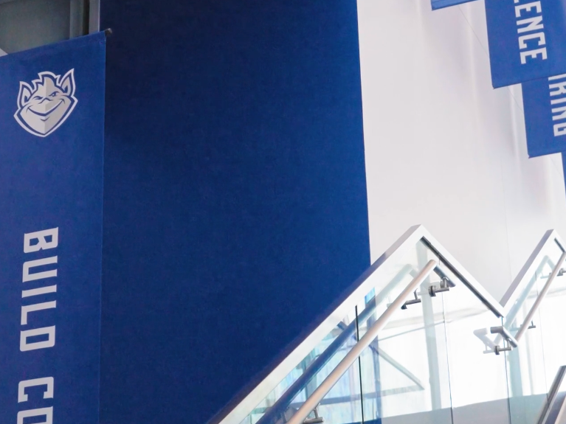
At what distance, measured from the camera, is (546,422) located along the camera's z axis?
665cm

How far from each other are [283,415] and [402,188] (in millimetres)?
2944

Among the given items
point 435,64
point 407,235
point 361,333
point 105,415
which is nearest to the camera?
point 361,333

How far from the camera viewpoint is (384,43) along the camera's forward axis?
6.35 meters

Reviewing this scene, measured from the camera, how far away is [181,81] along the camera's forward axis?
20.4ft

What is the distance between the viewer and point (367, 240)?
5.55 meters

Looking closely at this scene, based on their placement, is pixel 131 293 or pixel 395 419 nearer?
pixel 395 419

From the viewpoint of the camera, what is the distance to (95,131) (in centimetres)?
496

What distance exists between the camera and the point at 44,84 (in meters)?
5.14

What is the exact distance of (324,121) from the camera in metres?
5.82

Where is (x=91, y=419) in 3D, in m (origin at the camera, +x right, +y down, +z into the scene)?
(-0.73, 0.79, 4.64)

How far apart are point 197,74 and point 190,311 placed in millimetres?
1212

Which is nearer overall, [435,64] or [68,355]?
[68,355]

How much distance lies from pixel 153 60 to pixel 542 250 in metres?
2.65

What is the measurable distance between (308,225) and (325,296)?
354 mm

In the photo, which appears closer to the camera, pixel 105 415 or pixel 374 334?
pixel 374 334

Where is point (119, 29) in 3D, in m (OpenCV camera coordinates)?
(-0.86, -0.95, 6.42)

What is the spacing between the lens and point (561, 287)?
8.01 m

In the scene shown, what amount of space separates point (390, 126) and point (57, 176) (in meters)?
1.92

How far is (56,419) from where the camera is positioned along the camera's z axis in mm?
4674

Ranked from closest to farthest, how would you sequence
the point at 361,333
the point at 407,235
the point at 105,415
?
1. the point at 361,333
2. the point at 407,235
3. the point at 105,415

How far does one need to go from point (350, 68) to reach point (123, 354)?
1755mm

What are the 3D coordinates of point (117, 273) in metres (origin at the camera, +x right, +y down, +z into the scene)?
(-0.82, 0.31, 6.07)
